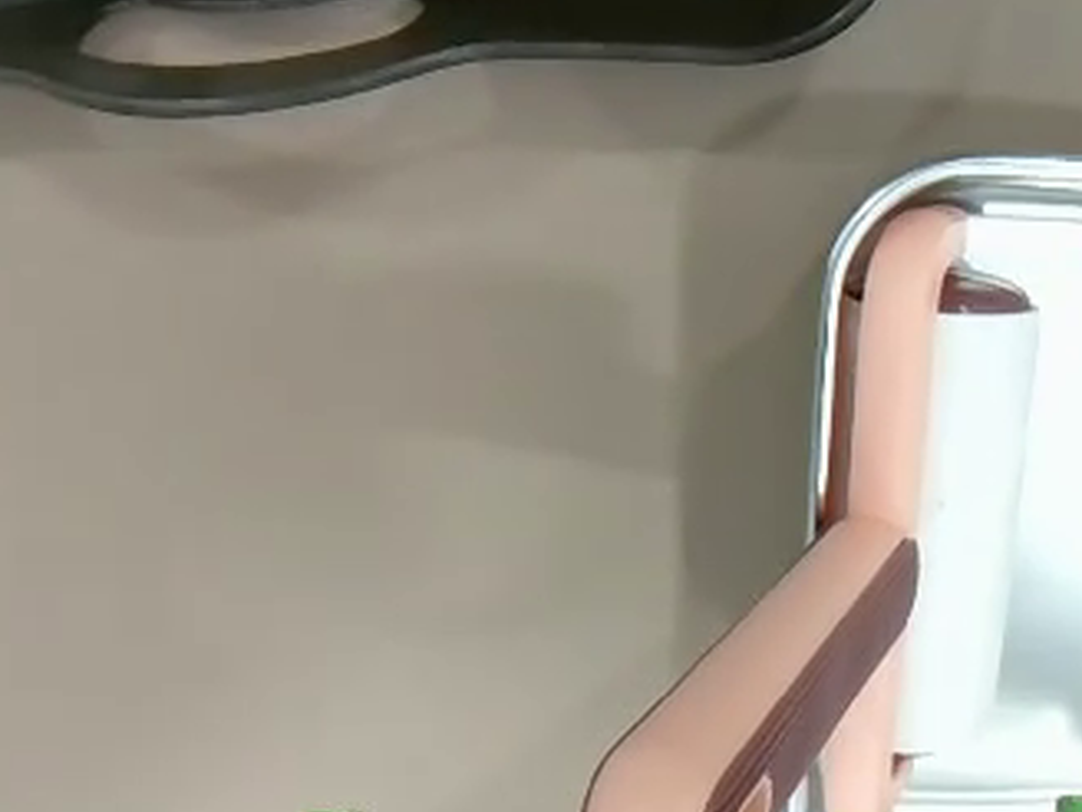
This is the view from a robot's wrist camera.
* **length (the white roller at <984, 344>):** 104 mm.
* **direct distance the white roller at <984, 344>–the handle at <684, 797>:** 125 mm.
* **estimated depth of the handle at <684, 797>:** 143 mm.
